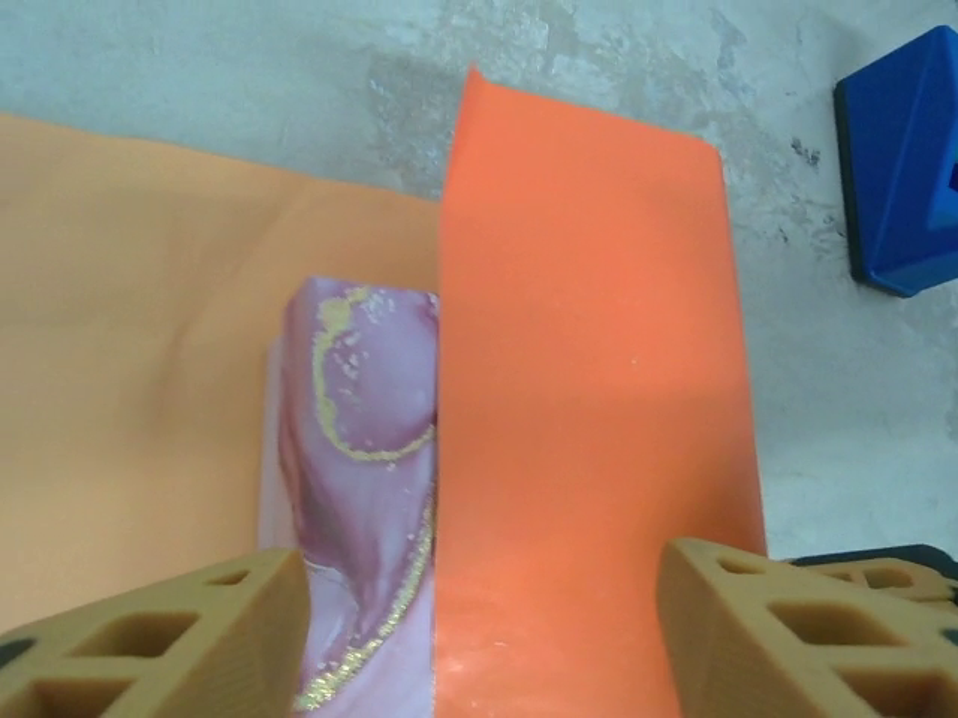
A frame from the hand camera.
1. How far left or right of the fingertips is the orange paper at [596, 415]? Tell me briefly.
Roughly 3.2 cm right for the orange paper at [596, 415].
2. How far away along the pointing direction is the orange paper at [596, 415] from the gripper fingertips? Tell me briefly.
Estimated 6.5 cm.
